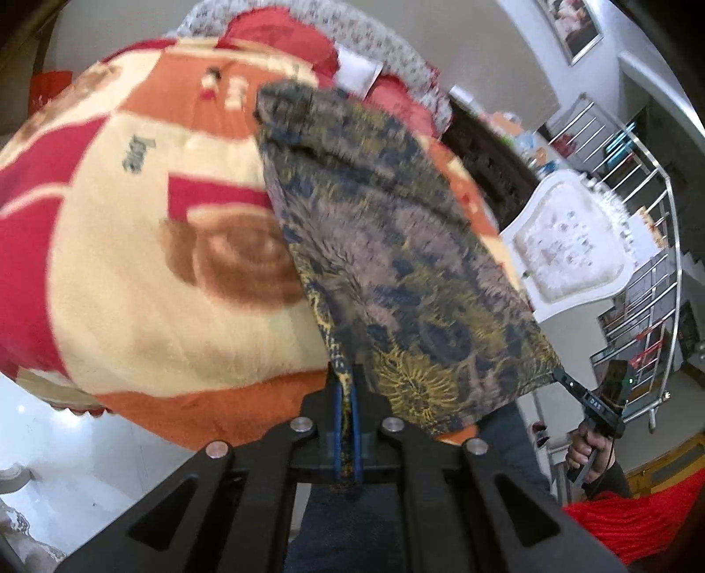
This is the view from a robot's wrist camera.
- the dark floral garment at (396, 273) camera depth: 0.276 m
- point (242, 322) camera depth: 0.163 m
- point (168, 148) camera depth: 0.184 m
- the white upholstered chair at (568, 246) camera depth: 0.669 m
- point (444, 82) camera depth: 1.185 m
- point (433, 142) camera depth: 0.770 m
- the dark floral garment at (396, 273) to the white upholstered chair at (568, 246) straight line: 0.840 m
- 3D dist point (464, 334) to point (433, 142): 0.783 m
